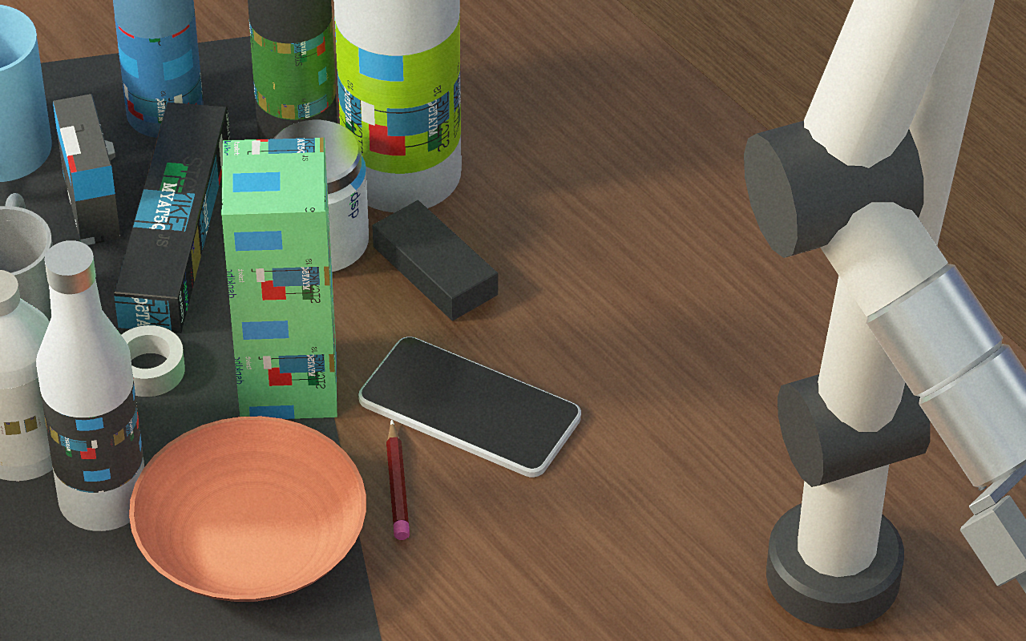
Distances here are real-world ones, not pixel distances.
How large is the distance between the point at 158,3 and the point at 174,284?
21.3 cm

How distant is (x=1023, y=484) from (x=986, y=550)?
21.20 inches

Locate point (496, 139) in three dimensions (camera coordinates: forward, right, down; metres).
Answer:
(2.342, -0.012, -0.135)

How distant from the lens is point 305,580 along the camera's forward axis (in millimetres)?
2032

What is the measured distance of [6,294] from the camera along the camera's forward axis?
2.014 metres

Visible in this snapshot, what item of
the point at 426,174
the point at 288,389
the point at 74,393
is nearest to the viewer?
the point at 74,393

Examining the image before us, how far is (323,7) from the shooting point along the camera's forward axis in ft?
7.332

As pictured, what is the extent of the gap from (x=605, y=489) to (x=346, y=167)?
294 millimetres

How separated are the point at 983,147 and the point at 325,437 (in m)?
1.546

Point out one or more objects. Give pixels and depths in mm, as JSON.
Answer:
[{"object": "box", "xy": [435, 260], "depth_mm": 2223}]

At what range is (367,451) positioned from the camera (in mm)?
2133

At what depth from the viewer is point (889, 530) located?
204.3 centimetres

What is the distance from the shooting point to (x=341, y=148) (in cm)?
219.8

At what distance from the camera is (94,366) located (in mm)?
1976

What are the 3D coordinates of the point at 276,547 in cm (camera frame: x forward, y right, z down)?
(207.0, -15.7, 15.0)

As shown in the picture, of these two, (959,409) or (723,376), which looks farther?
(723,376)

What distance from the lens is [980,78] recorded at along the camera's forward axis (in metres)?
3.546

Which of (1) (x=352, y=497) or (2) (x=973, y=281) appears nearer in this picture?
(1) (x=352, y=497)
